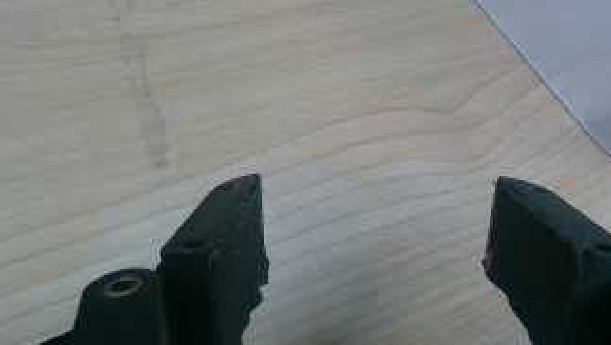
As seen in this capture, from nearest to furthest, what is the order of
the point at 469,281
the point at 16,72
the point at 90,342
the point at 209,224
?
the point at 90,342 → the point at 209,224 → the point at 469,281 → the point at 16,72

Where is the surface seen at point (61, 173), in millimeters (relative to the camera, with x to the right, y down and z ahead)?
(-96, 1, 171)

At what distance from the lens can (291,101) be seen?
0.184m

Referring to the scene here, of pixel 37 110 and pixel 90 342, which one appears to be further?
pixel 37 110

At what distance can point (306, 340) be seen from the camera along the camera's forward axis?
131 millimetres

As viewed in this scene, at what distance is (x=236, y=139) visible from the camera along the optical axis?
6.89 inches

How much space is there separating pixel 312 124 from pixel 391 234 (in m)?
0.059

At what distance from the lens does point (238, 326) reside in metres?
0.081

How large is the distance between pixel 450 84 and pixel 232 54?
0.103m

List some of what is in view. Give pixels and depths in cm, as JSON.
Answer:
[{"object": "wooden table", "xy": [317, 90], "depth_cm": 18.7}]

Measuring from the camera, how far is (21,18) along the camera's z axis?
0.222 metres

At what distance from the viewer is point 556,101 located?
0.578 ft

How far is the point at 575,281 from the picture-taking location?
0.067 m

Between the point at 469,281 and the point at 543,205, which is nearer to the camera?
the point at 543,205

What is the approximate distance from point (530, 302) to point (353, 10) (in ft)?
0.571

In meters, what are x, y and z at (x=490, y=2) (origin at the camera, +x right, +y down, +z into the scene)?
(0.097, -0.089, 0.211)

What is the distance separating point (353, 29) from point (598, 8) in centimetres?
12.9

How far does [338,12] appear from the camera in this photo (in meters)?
0.213
